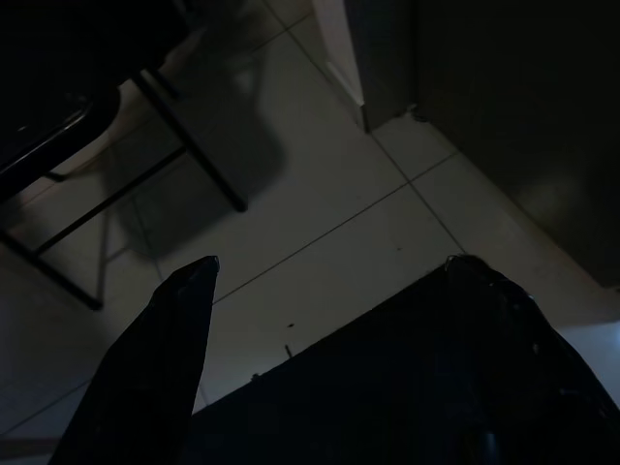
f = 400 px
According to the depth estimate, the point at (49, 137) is 0.541 m from the camera.
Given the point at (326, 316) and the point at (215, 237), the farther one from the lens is the point at (215, 237).
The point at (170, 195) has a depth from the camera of 0.964 m.
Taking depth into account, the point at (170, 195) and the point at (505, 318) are 0.972 m apart.
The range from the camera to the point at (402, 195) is 0.829 m.
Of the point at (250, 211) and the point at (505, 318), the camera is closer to the point at (505, 318).
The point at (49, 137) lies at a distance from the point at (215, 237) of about 0.405 m.
